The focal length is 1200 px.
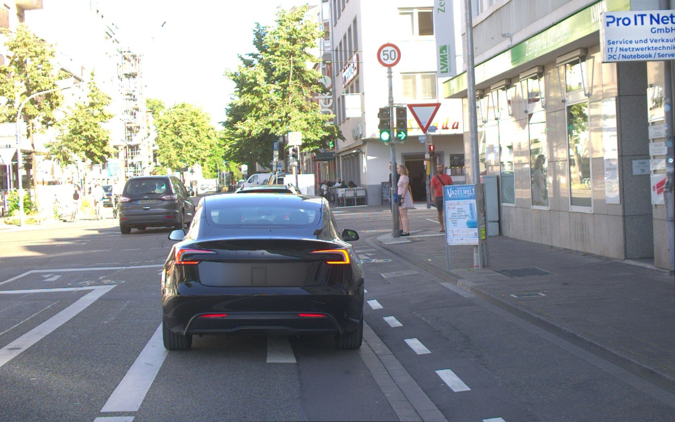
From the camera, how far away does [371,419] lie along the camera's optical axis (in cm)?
816

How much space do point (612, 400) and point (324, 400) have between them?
6.89 ft

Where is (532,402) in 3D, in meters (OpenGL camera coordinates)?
(1.35, -1.33, -8.25)

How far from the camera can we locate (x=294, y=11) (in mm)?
60374

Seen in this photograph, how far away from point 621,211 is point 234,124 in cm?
5987

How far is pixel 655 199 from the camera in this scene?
17.4m

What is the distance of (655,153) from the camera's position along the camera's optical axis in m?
17.4

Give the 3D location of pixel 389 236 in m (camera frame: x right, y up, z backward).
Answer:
(1.40, -0.76, -31.03)

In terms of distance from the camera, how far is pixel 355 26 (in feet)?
221

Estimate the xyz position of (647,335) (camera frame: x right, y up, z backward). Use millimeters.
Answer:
(2730, -1118, -10546)

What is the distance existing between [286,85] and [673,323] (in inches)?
2031

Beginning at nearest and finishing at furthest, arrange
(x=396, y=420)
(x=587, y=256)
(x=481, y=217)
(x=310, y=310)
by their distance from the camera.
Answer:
(x=396, y=420) → (x=310, y=310) → (x=481, y=217) → (x=587, y=256)

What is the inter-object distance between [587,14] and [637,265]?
12.0ft

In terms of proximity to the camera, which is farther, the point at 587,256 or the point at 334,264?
the point at 587,256

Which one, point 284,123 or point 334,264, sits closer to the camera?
point 334,264

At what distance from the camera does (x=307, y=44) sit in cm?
6152

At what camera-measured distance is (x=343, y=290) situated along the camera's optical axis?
33.4ft

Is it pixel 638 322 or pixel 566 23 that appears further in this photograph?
pixel 566 23

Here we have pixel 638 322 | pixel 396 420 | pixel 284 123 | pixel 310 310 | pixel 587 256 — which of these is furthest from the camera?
pixel 284 123

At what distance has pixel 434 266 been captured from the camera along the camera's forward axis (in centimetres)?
1988

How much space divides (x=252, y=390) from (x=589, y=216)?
11598 millimetres

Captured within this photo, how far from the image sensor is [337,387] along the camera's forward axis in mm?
9328

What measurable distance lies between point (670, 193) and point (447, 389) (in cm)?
760
